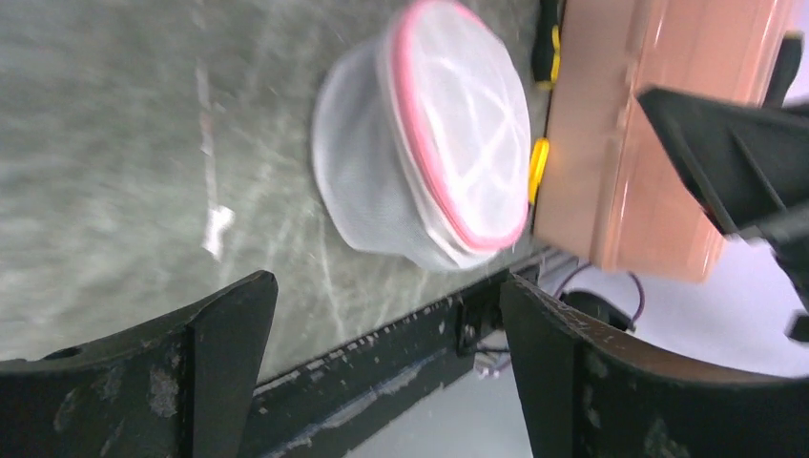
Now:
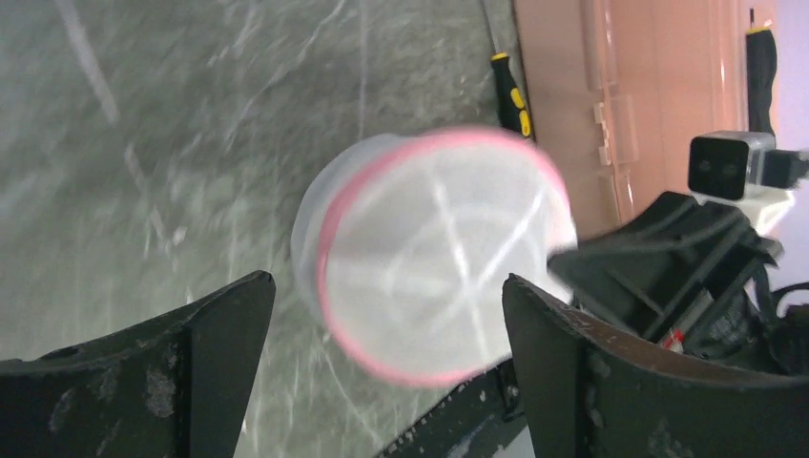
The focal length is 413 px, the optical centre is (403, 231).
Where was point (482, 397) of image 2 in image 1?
[440, 328]
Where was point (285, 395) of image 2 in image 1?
[269, 239]
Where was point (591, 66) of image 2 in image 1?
[636, 26]
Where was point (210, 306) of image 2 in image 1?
on the gripper
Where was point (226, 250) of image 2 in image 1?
[259, 36]
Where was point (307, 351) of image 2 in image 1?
[304, 198]
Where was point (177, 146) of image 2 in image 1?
out of view
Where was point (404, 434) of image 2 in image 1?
[366, 336]
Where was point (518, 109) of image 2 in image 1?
[554, 50]
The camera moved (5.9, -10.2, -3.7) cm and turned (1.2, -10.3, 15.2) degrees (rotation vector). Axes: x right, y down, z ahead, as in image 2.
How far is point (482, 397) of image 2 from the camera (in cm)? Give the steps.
Match in image 1: (440, 328)
Lens distortion: small
With the camera's turn undone = (440, 328) rotated by (-1.2, 10.3, -15.2) degrees = (543, 317)
Parallax in y = 317 − 397 = -80 px
Pixels from centre = 317 − 231 = 86 px
Depth = (focal length × move down − pixels from centre × move ahead) ÷ parallax = (413 × (-10.2) − 86 × (-3.7)) ÷ (-80) = (-4212.6 − (-318.2)) ÷ (-80) = -3894.4 ÷ (-80) = 48.7 cm
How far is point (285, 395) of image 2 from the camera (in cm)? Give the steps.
Match in image 1: (269, 239)
Lens distortion: small
With the camera's turn undone = (269, 239) rotated by (-1.2, 10.3, -15.2) degrees = (354, 271)
Parallax in y = 271 − 395 = -124 px
Pixels from centre = 271 − 231 = 40 px
Depth = (focal length × move down − pixels from centre × move ahead) ÷ parallax = (413 × (-10.2) − 40 × (-3.7)) ÷ (-124) = (-4212.6 − (-148)) ÷ (-124) = -4064.6 ÷ (-124) = 32.8 cm
